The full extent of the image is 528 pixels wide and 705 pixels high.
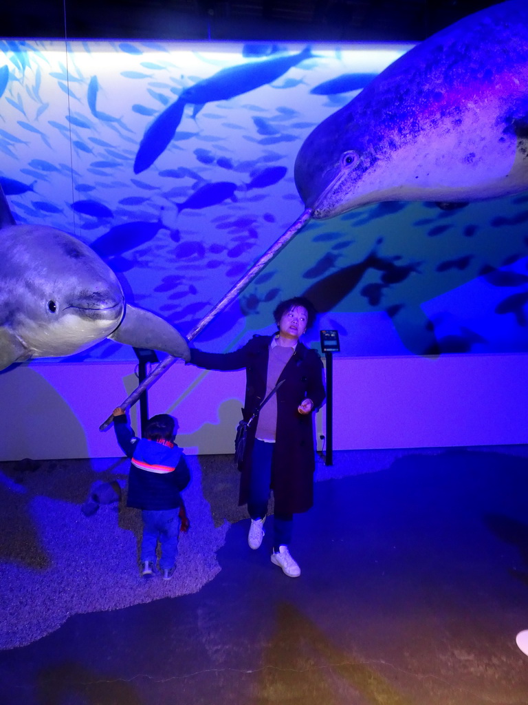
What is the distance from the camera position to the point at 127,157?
4074mm

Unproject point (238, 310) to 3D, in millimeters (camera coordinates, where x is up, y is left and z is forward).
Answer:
(435, 262, 4414)

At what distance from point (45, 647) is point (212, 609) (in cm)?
77

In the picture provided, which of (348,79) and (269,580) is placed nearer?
(269,580)

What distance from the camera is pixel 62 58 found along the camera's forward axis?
146 inches

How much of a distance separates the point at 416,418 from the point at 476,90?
3.21 meters

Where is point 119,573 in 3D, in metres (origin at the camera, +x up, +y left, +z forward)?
(-1.28, 0.84, 2.45)

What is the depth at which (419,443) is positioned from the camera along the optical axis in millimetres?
4301

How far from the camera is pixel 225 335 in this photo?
4.47m

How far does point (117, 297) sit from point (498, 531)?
2858 millimetres

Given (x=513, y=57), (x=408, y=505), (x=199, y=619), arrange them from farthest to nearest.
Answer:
(x=408, y=505) → (x=199, y=619) → (x=513, y=57)

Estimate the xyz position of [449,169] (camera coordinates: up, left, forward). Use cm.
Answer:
(76, -77, 175)

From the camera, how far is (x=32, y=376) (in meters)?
3.93

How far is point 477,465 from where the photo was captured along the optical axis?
151 inches

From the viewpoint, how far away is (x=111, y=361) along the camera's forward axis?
158 inches

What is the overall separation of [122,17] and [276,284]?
8.45ft

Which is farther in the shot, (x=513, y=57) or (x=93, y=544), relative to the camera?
(x=93, y=544)

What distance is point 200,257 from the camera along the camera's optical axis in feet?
14.3

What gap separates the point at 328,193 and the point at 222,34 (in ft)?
8.99

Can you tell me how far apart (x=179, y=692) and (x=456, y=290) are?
4.21 meters

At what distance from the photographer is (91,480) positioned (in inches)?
145

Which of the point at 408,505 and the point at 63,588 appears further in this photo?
the point at 408,505

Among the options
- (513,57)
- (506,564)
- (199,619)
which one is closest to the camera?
(513,57)
